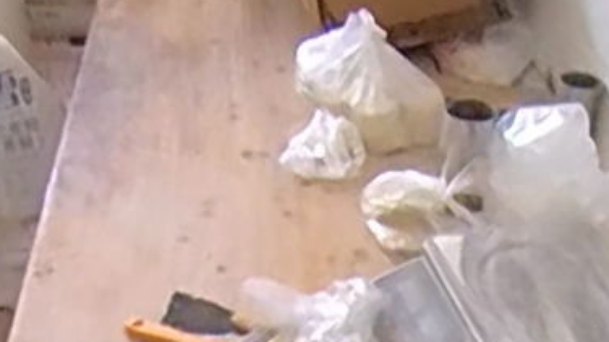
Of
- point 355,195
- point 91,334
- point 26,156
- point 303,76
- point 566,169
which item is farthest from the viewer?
point 26,156

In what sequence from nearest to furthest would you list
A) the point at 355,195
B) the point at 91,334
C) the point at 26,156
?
the point at 91,334, the point at 355,195, the point at 26,156

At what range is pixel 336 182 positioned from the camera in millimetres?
1565

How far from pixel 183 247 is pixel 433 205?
1.128ft

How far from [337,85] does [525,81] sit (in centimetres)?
37.7

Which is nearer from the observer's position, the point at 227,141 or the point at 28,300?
the point at 28,300

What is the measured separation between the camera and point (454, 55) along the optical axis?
1.95 m

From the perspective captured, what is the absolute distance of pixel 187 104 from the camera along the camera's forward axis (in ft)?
5.66

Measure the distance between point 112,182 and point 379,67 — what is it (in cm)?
47.2

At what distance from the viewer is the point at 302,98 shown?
1.75 m

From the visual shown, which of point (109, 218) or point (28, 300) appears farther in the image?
point (109, 218)

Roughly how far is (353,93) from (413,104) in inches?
4.13

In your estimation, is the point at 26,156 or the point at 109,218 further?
the point at 26,156

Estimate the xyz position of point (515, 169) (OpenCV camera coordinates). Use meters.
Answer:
(0.295, -0.002, 1.435)

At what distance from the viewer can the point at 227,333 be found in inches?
48.82

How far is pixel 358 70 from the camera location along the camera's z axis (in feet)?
5.61

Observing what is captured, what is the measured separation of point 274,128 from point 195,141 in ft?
0.45

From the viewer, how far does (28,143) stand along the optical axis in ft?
7.28

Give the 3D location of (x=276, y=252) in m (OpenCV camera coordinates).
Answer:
(-0.038, 0.110, 1.396)

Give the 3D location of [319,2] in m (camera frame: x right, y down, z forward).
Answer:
(0.030, -0.314, 1.968)

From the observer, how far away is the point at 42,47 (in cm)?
261.3

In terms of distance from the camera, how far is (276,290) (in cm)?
126.5

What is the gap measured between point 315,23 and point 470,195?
0.66 meters
